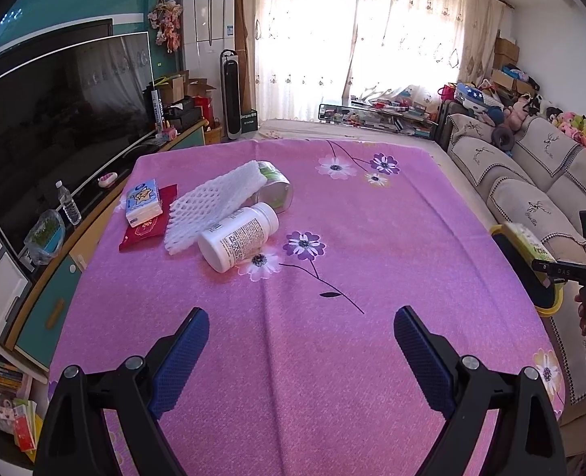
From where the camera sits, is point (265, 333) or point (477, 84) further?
point (477, 84)

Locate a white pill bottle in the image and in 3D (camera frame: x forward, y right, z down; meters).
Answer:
(238, 237), at (0.239, -0.053, 0.000)

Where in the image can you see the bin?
[554, 302]

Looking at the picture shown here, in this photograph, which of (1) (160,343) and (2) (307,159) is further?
(2) (307,159)

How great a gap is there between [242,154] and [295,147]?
9.8cm

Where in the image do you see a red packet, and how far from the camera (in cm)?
(147,229), 29.5 cm

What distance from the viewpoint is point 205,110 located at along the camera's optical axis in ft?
6.329

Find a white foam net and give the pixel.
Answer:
[216,205]

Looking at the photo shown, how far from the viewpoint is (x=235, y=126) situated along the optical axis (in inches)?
87.77

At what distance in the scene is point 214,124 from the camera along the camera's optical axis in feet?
6.874

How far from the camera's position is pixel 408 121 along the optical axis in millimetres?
2173

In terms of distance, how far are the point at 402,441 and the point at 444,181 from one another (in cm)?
43.4

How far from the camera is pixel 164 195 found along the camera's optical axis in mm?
350

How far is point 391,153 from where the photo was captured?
0.452 m

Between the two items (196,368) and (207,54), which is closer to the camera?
(196,368)

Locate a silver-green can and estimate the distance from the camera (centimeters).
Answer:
(277,189), 30.4 centimeters

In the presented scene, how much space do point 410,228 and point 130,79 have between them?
1.911m

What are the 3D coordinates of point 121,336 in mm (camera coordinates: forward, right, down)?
(189, -170, 96)

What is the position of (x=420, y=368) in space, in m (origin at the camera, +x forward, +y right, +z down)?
(0.079, 0.050, 0.051)

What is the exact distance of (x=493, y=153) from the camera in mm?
1321

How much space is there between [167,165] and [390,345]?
44.8 centimetres

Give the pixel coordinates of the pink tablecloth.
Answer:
(301, 383)

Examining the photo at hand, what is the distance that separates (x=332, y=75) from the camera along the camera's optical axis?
229.6 cm
